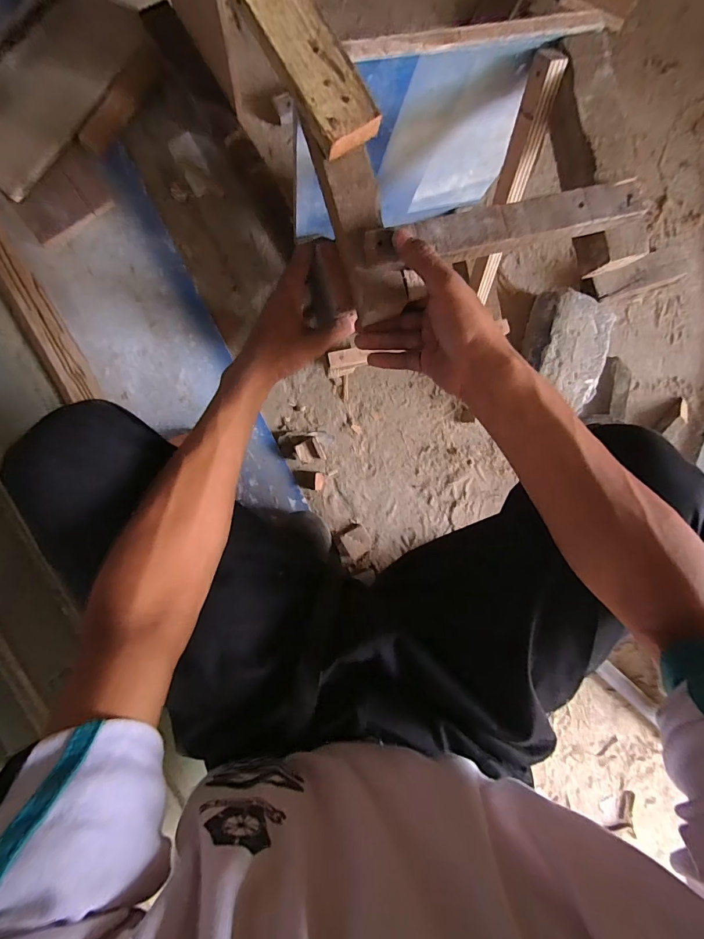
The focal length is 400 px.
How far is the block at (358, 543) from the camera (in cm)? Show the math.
Edges: (347, 532), (363, 557)
True size ~ 5.2 cm
Apparent size = sqrt((363 - 347)**2 + (557 - 532)**2) = 30 px
Distance = focal length * true size / apparent size = 400 * 5.2 / 30 = 69.3 cm
